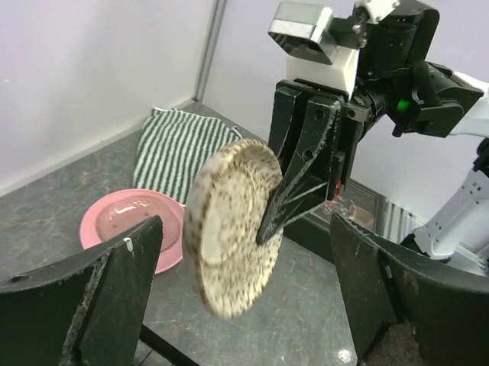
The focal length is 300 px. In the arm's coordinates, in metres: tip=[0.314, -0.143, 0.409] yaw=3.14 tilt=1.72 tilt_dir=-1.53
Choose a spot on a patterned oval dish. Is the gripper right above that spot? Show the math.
Patterned oval dish: pixel (230, 270)
Going straight down, the gripper lands at: (217, 289)
Gap right in the picture ~ 0.009 m
Gap up in the picture ~ 0.018 m
Picture right, in the arm's axes = (cos(yaw), sin(yaw)) = (cos(3.14), sin(3.14)) = (-1.000, 0.002)
Picture up, in the arm's axes = (-sin(yaw), cos(yaw)) = (-0.002, -1.000)
Move = gap right * picture right + gap up * picture up = 0.009 * (-1.000, 0.002) + 0.018 * (-0.002, -1.000) = (-0.009, -0.018) m
New position = tip + move = (0.314, -0.143) + (-0.009, -0.018) = (0.305, -0.161) m
Distance to move = sqrt((-0.009)**2 + (-0.018)**2) = 0.02012 m
Lined up (within 0.02 m)? 0.02012 >= 0.02, so no
